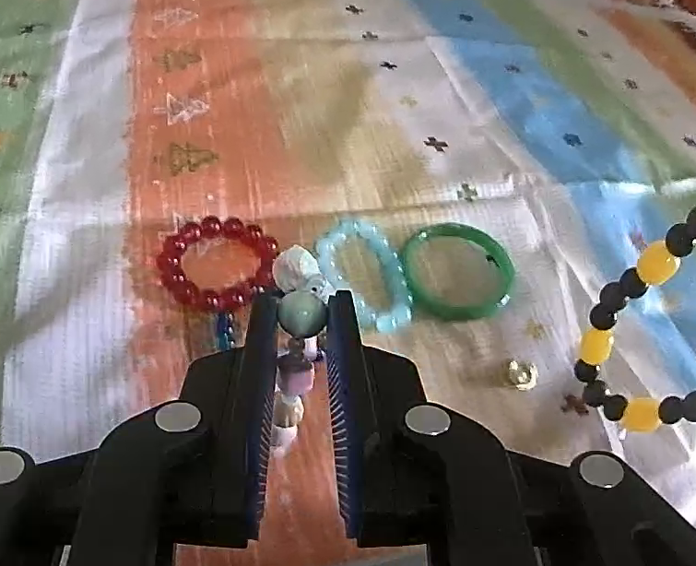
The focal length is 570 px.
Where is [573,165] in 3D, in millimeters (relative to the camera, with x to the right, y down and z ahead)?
(194, -93, 450)

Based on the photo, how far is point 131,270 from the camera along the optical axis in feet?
1.013

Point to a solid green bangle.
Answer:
(457, 272)

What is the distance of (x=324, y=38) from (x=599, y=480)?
0.514 m

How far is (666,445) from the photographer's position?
0.944 feet

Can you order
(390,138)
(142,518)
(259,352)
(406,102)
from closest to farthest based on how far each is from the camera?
(142,518) < (259,352) < (390,138) < (406,102)

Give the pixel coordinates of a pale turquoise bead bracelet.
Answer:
(370, 277)

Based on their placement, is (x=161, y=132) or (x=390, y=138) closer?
(x=161, y=132)

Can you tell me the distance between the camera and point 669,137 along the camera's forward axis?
52.9cm

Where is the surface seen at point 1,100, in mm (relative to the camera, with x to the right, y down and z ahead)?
(-273, -135, 369)

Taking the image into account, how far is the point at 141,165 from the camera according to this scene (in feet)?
1.182

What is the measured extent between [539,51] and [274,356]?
606 millimetres

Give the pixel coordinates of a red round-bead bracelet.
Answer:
(218,263)

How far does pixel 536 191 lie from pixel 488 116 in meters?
0.100

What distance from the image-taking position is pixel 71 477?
0.235ft

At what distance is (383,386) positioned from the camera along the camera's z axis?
0.094 m

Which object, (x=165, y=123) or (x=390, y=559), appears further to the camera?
(x=165, y=123)

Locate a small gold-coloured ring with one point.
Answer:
(522, 375)

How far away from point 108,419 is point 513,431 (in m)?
0.207

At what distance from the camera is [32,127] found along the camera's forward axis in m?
0.360

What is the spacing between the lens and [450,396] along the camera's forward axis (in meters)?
0.303
